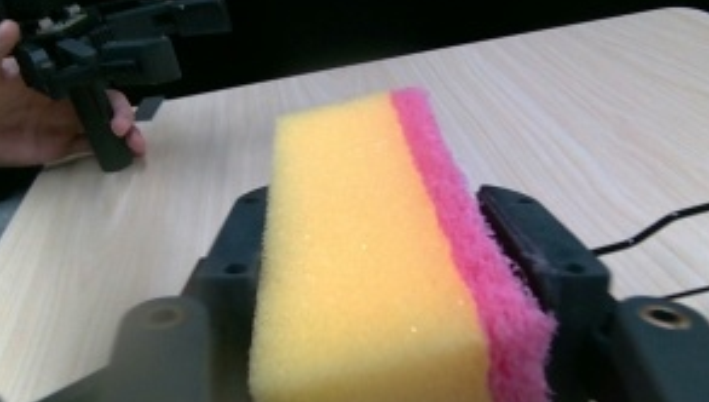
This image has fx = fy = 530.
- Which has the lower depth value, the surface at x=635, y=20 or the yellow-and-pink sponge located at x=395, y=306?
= yellow-and-pink sponge located at x=395, y=306
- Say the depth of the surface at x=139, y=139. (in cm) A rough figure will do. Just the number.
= 37
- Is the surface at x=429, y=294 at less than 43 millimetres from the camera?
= No.
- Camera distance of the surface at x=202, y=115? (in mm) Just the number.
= 440
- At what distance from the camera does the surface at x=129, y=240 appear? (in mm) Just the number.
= 310
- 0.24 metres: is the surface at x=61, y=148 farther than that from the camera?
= Yes.
